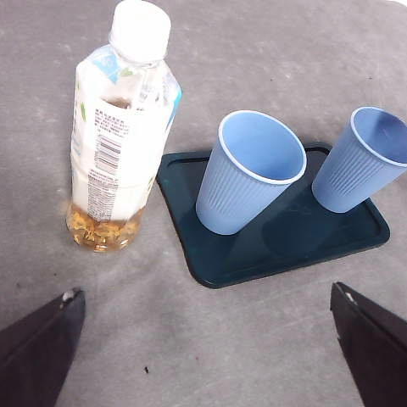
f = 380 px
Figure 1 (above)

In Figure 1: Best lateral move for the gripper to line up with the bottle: left.
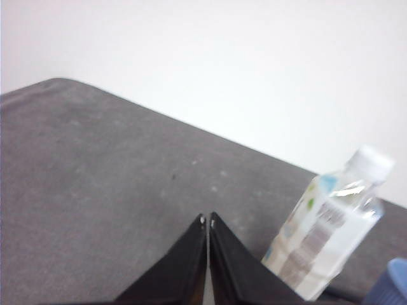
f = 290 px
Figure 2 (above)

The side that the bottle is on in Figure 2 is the right.
